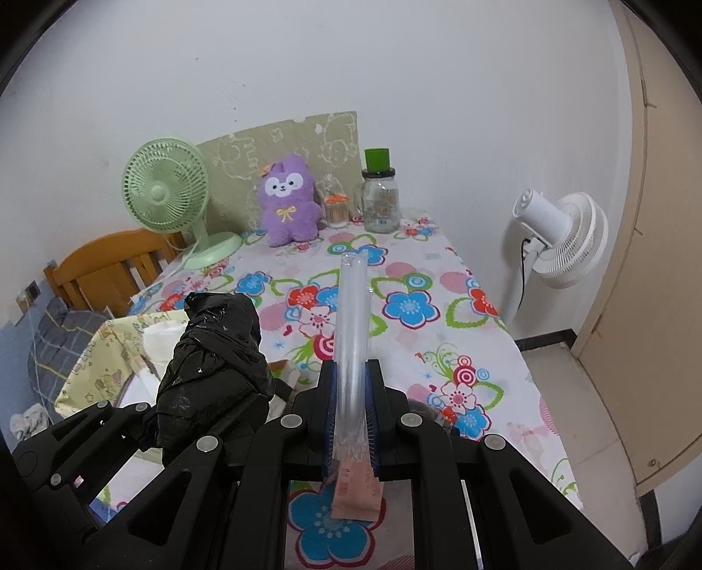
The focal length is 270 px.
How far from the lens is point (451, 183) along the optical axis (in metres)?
0.657

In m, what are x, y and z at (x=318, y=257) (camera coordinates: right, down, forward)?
(-0.060, -0.087, 0.536)

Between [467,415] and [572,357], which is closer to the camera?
[467,415]

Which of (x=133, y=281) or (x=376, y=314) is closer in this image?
(x=376, y=314)

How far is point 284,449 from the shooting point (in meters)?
0.069

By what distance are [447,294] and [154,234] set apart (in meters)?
0.818

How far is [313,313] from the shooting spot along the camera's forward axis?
39.3cm

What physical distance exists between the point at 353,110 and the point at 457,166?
0.313 metres

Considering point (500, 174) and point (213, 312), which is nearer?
point (213, 312)

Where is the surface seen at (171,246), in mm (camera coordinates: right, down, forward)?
(-538, -165, 683)

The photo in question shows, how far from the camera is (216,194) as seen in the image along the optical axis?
0.652 m

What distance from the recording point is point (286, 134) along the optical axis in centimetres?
57.4

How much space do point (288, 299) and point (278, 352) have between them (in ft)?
0.367

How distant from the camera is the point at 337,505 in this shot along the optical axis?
0.176 metres

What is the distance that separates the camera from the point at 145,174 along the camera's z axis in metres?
0.391

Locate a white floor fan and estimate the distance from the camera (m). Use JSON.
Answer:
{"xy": [557, 235], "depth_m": 0.534}

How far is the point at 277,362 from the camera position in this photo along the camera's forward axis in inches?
10.98

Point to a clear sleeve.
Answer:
(351, 333)

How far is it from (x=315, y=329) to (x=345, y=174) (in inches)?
18.14
